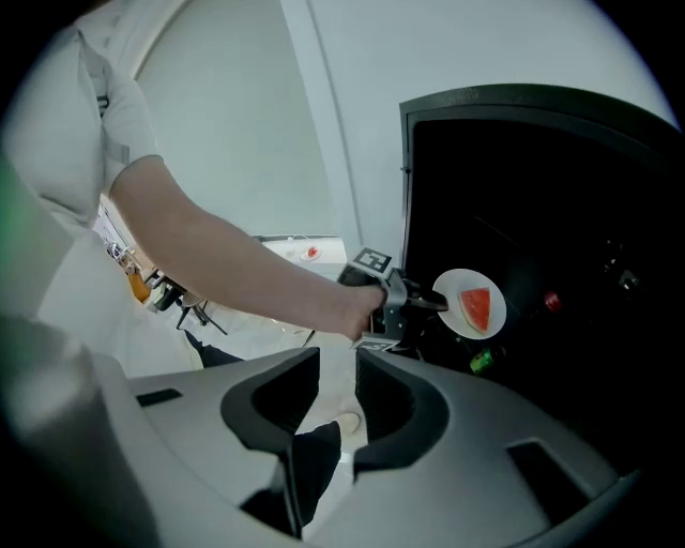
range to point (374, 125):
42.0cm
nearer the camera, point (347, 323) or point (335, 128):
point (347, 323)
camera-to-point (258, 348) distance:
105.9cm
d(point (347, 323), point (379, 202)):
56.8cm
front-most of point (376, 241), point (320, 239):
point (376, 241)
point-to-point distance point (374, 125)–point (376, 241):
48.8cm
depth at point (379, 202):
62.5cm
